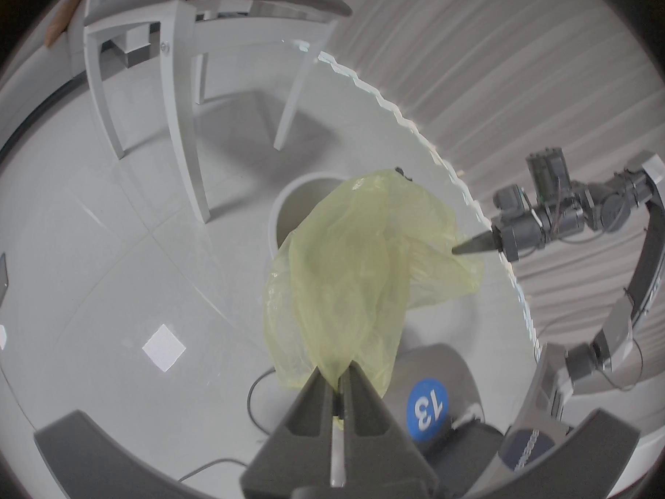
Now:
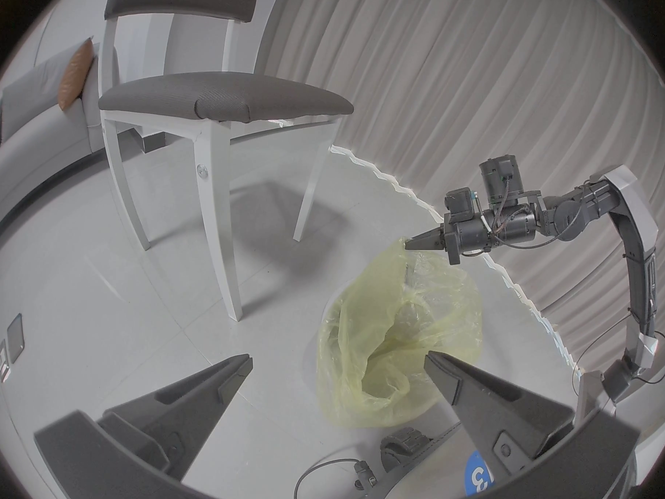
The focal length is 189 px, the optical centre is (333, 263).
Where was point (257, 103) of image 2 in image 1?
moved
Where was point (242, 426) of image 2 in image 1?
[201, 327]
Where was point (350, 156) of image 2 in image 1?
[354, 78]
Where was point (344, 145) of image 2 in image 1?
[349, 65]
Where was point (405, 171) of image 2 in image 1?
[410, 104]
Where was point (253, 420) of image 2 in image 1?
[212, 321]
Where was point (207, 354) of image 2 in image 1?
[172, 255]
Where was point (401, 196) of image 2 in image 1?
[402, 128]
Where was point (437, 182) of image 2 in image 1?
[444, 123]
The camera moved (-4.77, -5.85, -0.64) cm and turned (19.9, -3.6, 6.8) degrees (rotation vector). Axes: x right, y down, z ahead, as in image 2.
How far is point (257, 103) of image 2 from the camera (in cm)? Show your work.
Same point in image 1: it moved, so can't triangulate
Depth by eye ≈ 12.6 cm
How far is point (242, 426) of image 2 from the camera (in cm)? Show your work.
Same point in image 1: (201, 327)
Lens distortion: too large to triangulate
Depth by eye ≈ 28.6 cm
